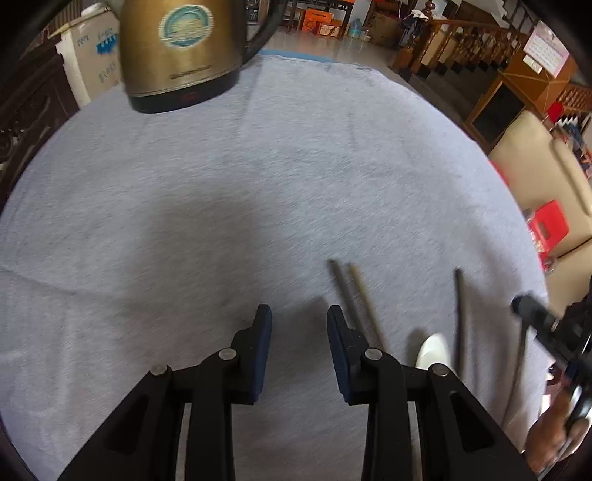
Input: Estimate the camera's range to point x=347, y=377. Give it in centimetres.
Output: 6.9 cm
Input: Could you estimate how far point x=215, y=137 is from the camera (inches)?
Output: 7.0 in
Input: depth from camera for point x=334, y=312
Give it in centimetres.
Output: 10.9 cm
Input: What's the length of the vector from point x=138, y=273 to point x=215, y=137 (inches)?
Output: 5.3 in
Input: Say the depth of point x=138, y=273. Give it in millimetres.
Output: 124 mm
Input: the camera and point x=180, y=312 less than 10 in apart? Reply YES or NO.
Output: YES
